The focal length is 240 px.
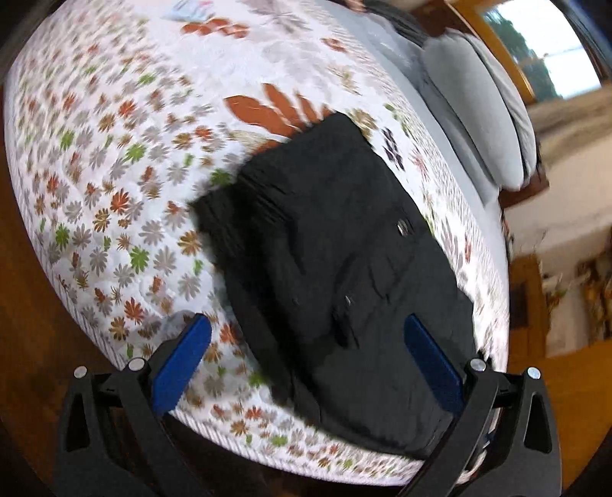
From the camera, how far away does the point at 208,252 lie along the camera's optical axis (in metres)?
0.12

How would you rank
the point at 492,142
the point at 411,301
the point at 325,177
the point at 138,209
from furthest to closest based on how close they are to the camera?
the point at 492,142 > the point at 411,301 > the point at 325,177 > the point at 138,209

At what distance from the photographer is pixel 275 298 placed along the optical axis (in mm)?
114

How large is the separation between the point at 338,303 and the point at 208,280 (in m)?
0.07

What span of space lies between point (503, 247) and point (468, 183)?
2.121 feet

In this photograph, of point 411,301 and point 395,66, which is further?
point 395,66

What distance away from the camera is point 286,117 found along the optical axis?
0.604ft

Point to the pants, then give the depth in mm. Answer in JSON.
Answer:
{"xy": [344, 260], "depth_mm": 140}

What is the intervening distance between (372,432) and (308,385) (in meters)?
0.09

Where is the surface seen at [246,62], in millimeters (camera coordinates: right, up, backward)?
(-59, 183, -167)

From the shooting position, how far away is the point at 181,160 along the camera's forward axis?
11.9 cm

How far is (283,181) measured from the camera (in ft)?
0.39

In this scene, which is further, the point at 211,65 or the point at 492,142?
the point at 492,142

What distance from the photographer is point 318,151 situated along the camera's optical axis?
0.14 meters

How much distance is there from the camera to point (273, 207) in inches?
4.42

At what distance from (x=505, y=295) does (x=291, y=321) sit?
115.8cm

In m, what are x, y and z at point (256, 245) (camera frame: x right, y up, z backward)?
(-0.026, 0.003, -0.118)

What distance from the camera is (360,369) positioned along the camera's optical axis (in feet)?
0.45
